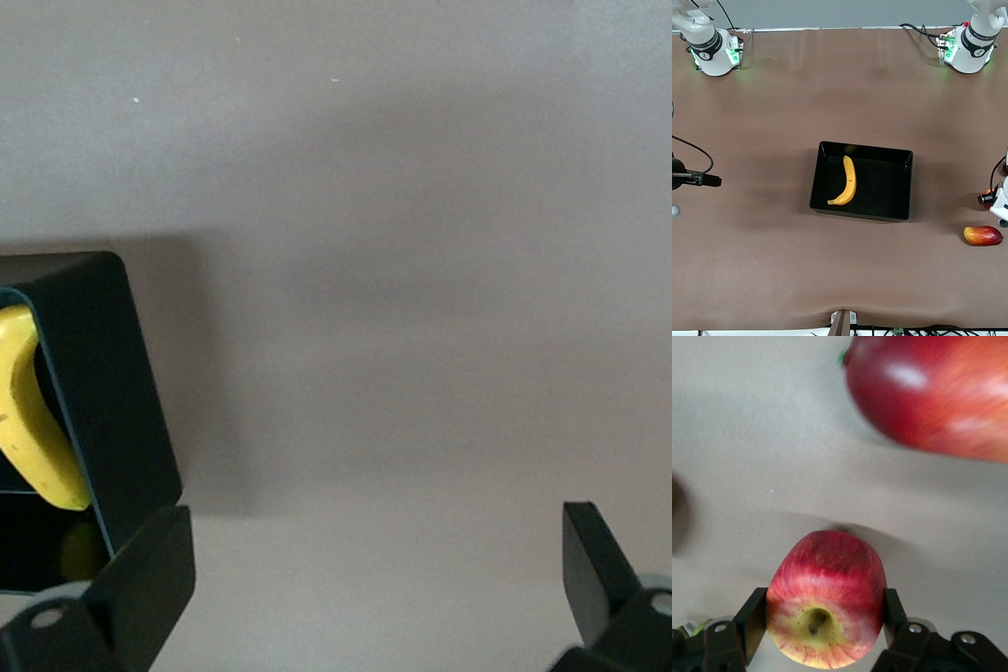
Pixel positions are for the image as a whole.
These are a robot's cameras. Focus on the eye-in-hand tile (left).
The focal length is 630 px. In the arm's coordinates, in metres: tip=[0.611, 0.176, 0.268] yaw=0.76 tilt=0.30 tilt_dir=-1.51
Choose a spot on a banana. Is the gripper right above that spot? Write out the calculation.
Banana: pixel (20, 429)
Where the gripper would land: (478, 240)
Offset right in the picture ≈ -0.326 m
Offset up in the picture ≈ -0.138 m
Picture right, in the arm's axes = (cos(yaw), sin(yaw)) = (cos(0.76), sin(0.76)) = (0.725, 0.689)
Picture up, in the arm's axes = (-sin(yaw), cos(yaw)) = (-0.689, 0.725)
Move = offset right · picture right + offset up · picture up = -0.326 · (0.725, 0.689) + (-0.138) · (-0.689, 0.725) = (-0.141, -0.325) m
Goal = tip + move = (0.611, 0.176) + (-0.141, -0.325) = (0.470, -0.149) m
Length of the move = √((-0.141)² + (-0.325)²) = 0.354 m
Lined up (within 0.02 m)? 0.354 ≥ 0.02, so no
